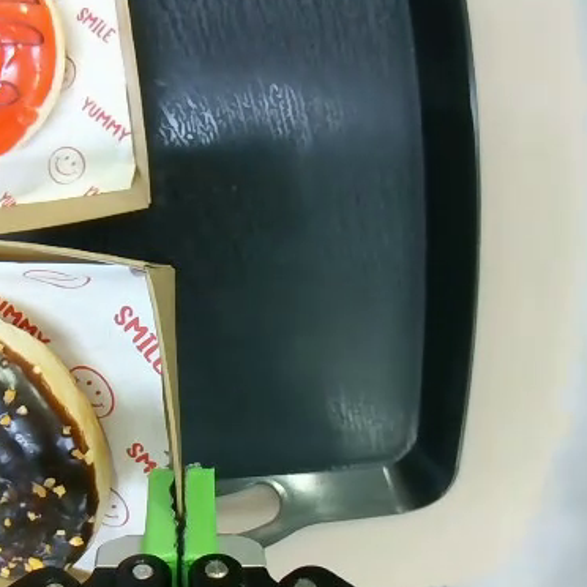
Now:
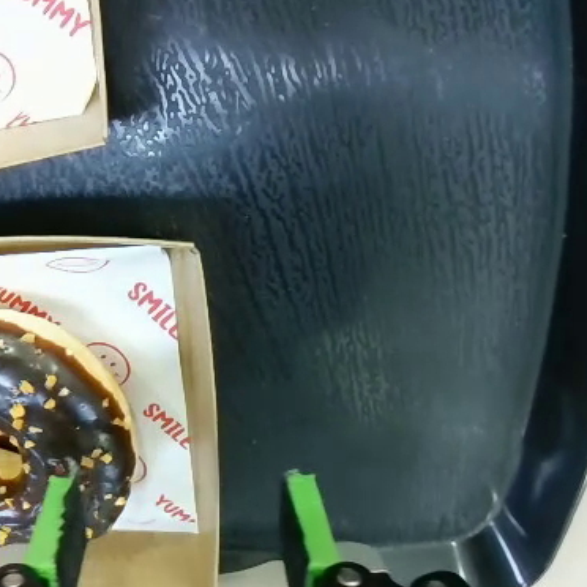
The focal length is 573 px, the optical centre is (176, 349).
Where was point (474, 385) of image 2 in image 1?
[381, 347]
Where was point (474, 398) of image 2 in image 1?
[383, 356]
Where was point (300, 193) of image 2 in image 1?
[257, 230]
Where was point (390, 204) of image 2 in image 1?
[312, 233]
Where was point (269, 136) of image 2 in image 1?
[237, 197]
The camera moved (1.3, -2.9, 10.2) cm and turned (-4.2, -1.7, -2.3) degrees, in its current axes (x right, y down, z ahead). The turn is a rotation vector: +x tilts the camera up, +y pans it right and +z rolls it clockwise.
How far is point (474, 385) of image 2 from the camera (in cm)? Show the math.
In image 1: (381, 347)
Lens distortion: too large to triangulate
Depth by eye ≈ 17.5 cm
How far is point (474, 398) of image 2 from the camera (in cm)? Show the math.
In image 1: (383, 356)
Lens distortion: too large to triangulate
Depth by eye ≈ 17.8 cm
